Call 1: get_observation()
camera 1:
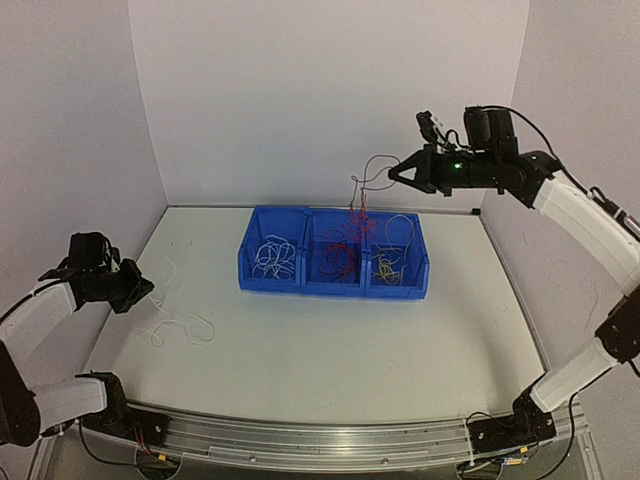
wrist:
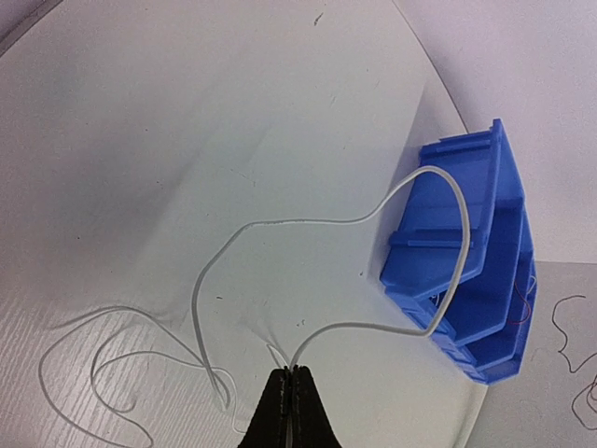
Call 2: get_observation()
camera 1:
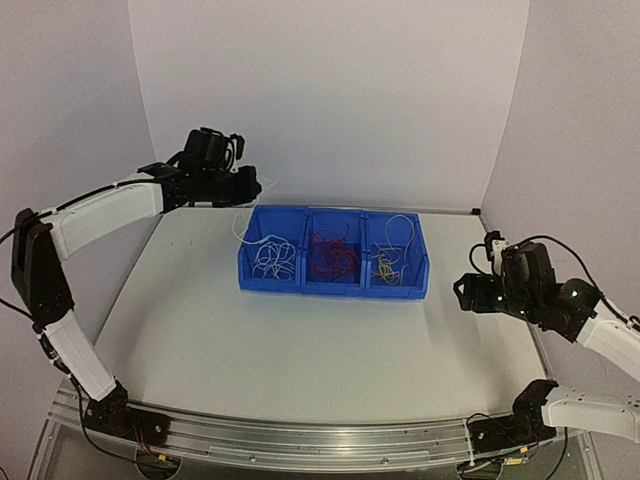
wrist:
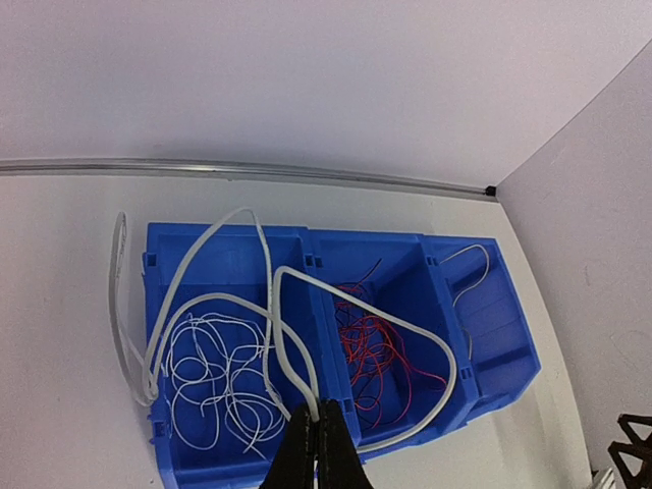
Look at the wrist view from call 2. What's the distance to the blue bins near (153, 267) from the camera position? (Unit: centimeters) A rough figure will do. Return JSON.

{"result_cm": 26}

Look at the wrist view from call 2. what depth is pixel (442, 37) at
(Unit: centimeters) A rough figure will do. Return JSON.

{"result_cm": 39}

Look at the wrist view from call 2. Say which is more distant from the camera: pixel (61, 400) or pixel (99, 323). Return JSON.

{"result": "pixel (99, 323)"}

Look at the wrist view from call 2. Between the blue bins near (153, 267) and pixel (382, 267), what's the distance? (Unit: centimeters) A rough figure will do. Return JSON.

{"result_cm": 28}

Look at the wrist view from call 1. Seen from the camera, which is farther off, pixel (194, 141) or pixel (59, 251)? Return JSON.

{"result": "pixel (194, 141)"}

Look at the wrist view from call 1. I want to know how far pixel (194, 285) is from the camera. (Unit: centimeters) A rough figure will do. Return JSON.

{"result_cm": 20}

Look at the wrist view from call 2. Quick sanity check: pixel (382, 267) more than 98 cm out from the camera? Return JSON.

{"result": false}

